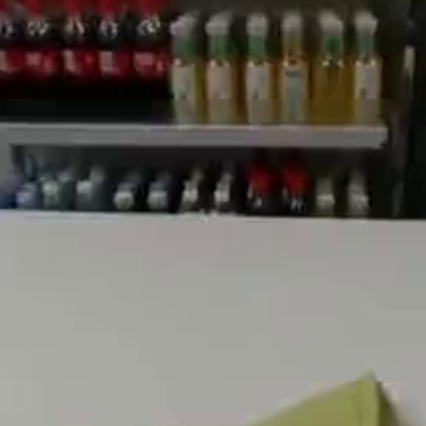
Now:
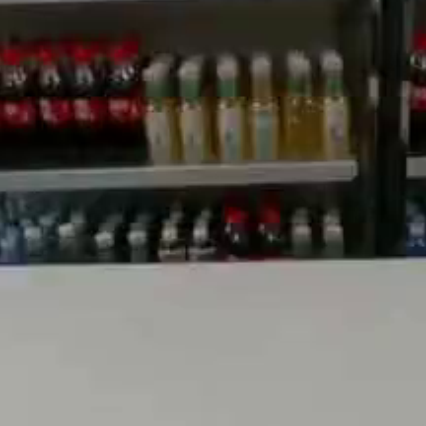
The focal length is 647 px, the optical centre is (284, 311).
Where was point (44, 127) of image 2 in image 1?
[66, 78]
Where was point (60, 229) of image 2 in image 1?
[78, 186]
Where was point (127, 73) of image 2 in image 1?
[153, 26]
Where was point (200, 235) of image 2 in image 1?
[221, 198]
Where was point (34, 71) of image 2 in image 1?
[58, 20]
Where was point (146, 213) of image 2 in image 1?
[167, 174]
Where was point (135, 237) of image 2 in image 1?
[155, 197]
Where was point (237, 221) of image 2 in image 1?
[260, 185]
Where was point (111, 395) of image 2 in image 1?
[133, 343]
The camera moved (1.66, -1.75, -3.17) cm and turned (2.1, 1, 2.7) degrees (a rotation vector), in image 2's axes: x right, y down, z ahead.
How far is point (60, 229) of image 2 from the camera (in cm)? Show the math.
In image 1: (78, 186)
Lens distortion: small
Without the rotation = (78, 186) rotated by (-2.1, -1, -2.7) degrees = (62, 220)
Parallax in y = 220 - 229 = -9 px, too small to triangulate
Depth ≈ 138.7 cm
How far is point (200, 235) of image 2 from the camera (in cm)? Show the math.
In image 1: (221, 198)
Lens distortion: small
Without the rotation = (221, 198) rotated by (-2.1, -1, -2.7) degrees = (205, 225)
Parallax in y = 225 - 235 = -10 px
Pixels from centre = 225 - 311 = -86 px
Depth = (focal length * move down - pixels from centre * move ahead) / parallax = (647 * (-1.75) - (-86) * (-3.17)) / (-10) = (-1132.25 - 272.62) / (-10) = -1404.87 / (-10) = 140.5 cm
